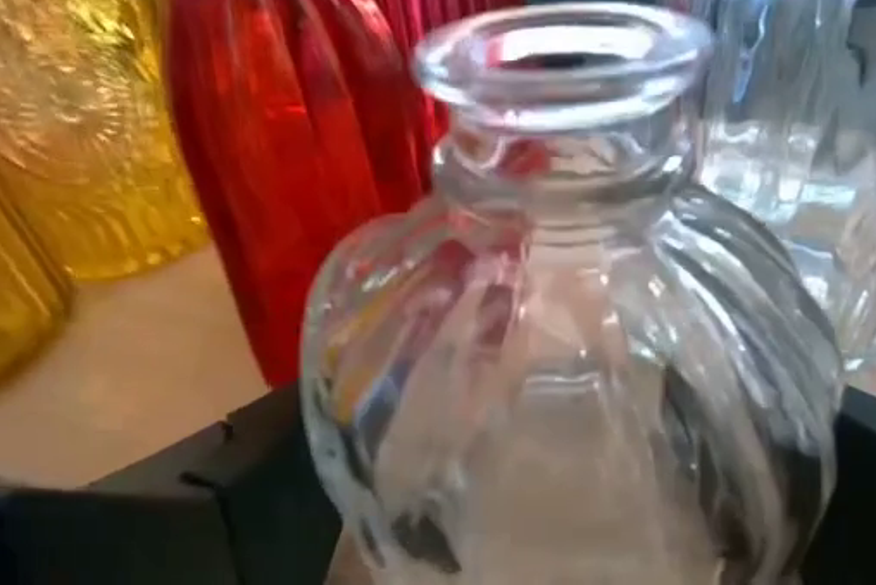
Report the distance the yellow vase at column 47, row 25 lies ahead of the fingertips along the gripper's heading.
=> 5 centimetres.
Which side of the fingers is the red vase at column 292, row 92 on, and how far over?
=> Maybe 5 centimetres left.
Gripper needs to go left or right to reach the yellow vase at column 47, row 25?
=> left
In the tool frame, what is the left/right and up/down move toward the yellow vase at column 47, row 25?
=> You'd move 12 centimetres left and 7 centimetres up.
